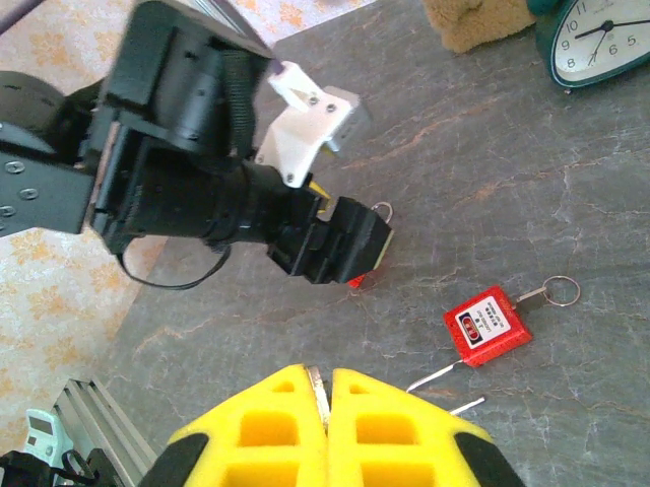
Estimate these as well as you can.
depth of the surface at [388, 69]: 51.0 cm.
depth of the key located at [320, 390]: 8.0 cm.
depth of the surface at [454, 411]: 27.2 cm.
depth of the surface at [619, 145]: 28.4 cm.
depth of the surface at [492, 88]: 38.5 cm.
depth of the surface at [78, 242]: 66.9 cm.
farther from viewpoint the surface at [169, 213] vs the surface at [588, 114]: The surface at [588, 114].
